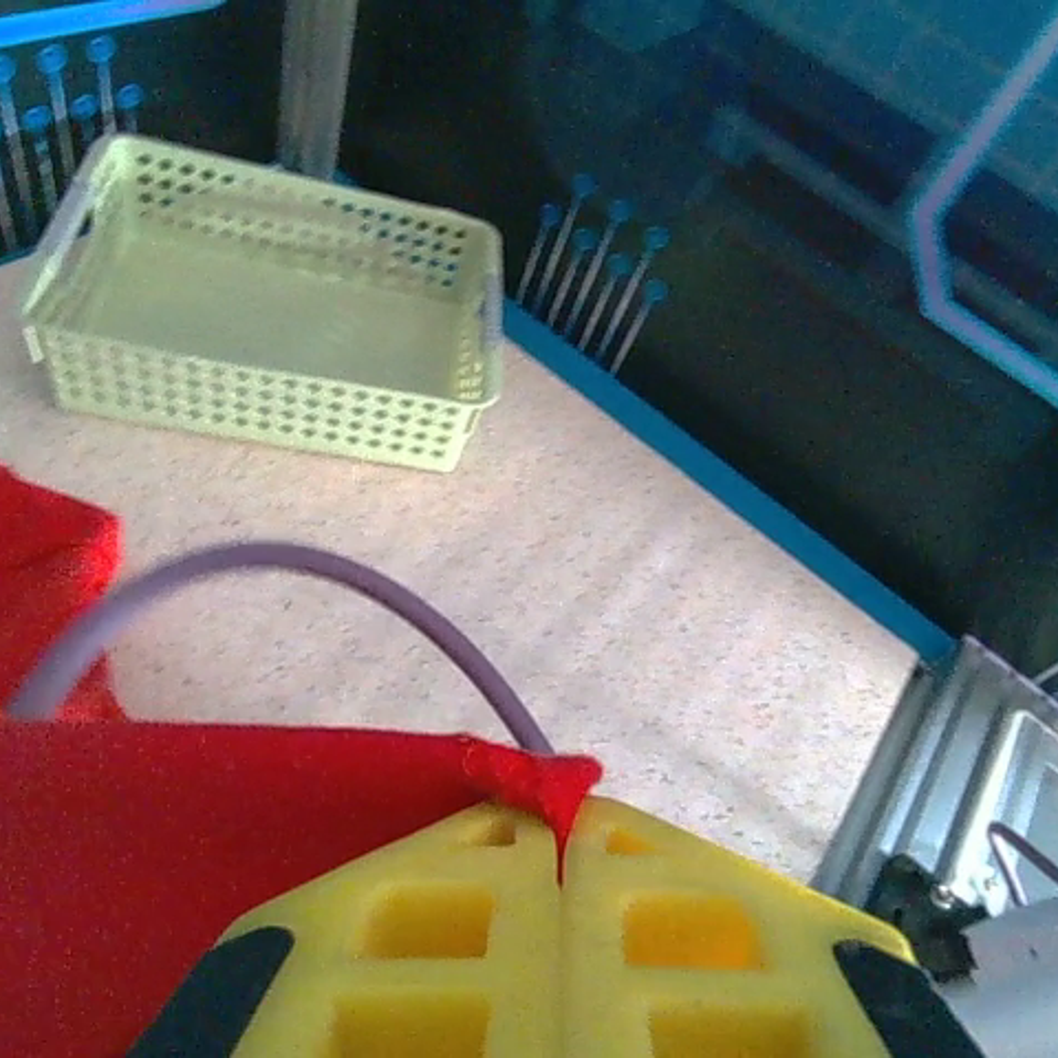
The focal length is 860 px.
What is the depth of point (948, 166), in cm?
51.9
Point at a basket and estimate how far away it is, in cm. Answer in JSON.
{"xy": [212, 296], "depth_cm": 66.2}
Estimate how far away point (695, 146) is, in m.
0.606
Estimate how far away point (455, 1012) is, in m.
0.059
